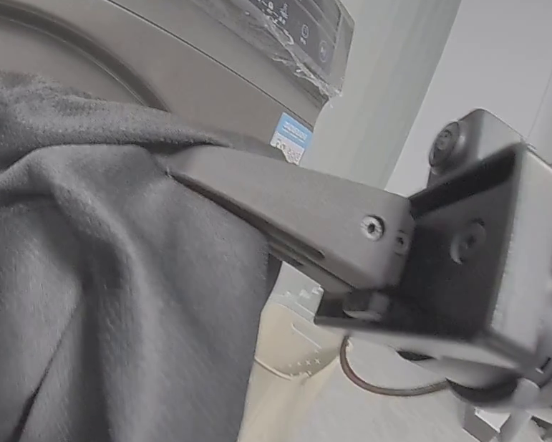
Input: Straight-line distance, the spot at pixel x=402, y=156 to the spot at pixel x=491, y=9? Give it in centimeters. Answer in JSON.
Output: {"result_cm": 120.7}
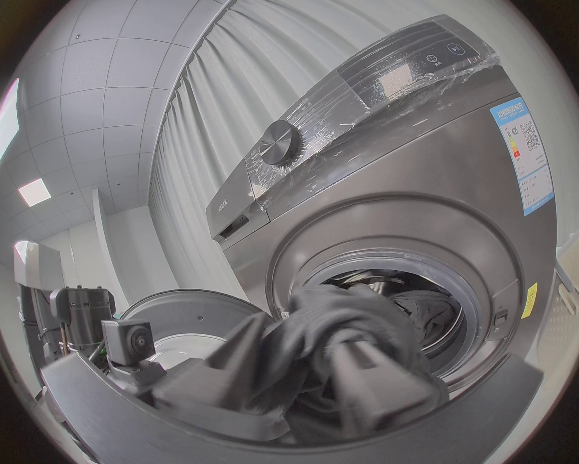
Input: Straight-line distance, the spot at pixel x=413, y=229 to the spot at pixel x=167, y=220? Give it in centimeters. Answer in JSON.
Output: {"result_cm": 306.4}
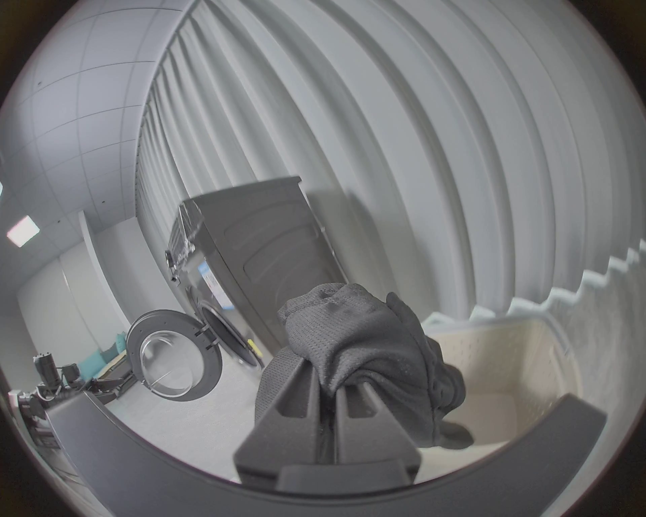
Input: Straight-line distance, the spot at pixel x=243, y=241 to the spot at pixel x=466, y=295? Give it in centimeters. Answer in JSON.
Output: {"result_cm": 82.8}
